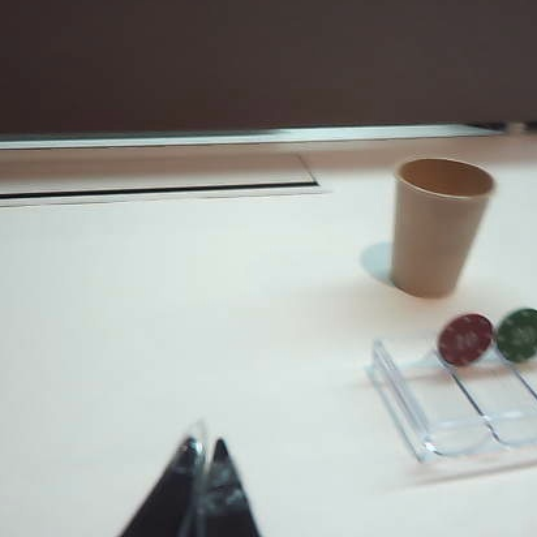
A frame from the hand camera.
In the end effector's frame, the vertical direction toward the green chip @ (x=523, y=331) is down.
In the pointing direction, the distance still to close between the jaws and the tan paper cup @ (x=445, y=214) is 30.3 centimeters.
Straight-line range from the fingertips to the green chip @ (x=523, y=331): 34.6 centimeters.
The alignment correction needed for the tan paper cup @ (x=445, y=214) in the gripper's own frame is 13.6 centimeters right and 11.5 centimeters down.
